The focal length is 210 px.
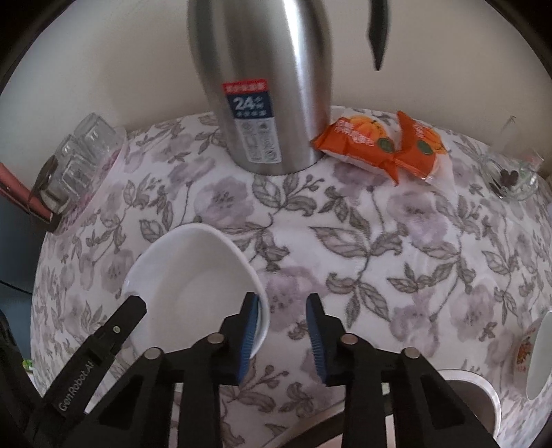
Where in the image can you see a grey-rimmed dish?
[476, 382]

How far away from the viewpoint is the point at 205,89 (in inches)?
5.77

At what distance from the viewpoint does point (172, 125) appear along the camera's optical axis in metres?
0.300

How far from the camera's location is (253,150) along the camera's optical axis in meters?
0.195

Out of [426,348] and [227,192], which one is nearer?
[426,348]

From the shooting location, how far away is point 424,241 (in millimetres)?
179

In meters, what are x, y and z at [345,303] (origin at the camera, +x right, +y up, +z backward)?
(0.056, -0.052, -0.171)

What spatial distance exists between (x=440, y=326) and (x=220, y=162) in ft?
1.005

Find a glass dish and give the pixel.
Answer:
(511, 175)

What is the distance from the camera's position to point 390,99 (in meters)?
0.250

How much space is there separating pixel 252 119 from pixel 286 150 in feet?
0.162

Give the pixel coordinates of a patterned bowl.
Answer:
(538, 355)

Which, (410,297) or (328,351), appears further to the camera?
(410,297)

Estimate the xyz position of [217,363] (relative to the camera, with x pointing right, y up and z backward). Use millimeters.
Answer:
(-23, -45, -68)

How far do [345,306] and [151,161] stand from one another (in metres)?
0.330

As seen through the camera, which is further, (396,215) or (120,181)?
(120,181)

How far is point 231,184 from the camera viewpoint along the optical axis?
22.9cm

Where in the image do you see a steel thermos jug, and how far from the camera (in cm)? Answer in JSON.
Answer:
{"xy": [262, 87], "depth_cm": 12.7}

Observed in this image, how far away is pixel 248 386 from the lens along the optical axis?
152 mm

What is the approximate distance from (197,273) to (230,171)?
12.5cm

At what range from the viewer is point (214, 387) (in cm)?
5.5
